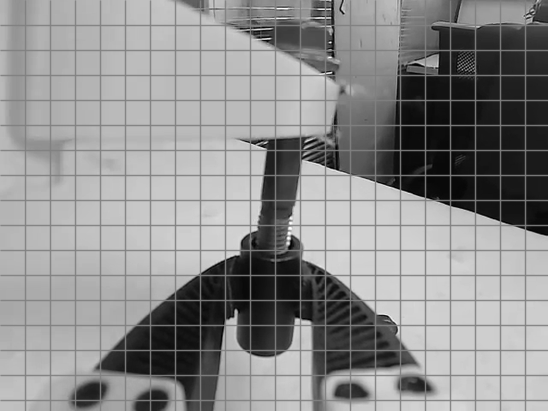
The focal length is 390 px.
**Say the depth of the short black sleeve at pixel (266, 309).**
12.6 centimeters

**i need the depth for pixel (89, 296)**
30.6 centimeters

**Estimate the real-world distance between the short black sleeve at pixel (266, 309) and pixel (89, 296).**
23.6 centimeters

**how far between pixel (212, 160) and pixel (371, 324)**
49.8 centimeters

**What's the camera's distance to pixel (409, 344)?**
28.3 centimeters

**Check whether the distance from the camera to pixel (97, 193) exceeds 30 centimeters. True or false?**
true

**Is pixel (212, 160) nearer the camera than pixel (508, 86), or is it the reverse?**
pixel (508, 86)

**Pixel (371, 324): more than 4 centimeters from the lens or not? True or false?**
true

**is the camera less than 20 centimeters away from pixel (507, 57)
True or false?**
false

